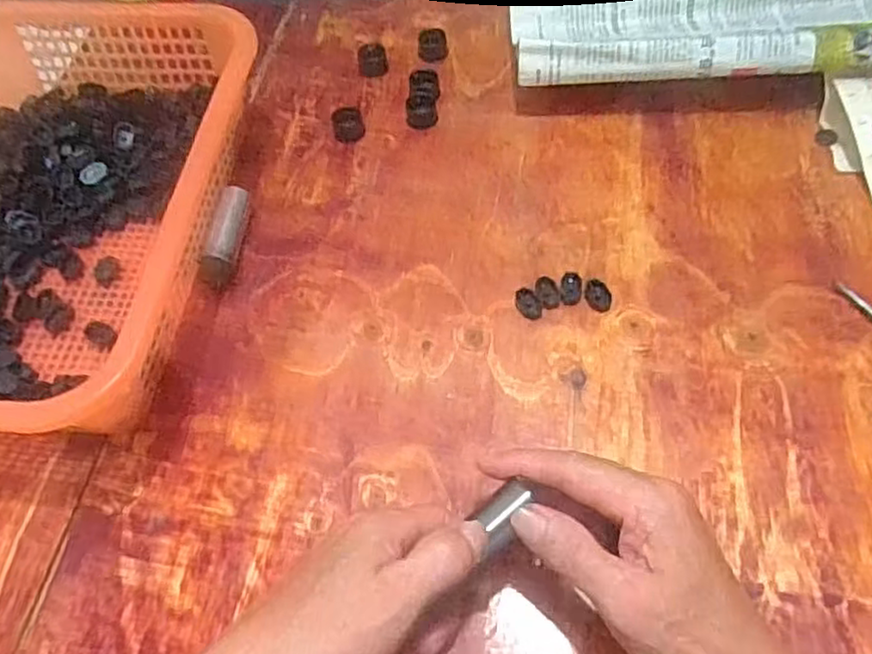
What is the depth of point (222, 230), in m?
0.480
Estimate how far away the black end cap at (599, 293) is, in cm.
44.8
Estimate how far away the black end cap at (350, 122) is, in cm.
54.7
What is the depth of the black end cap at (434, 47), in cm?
58.9
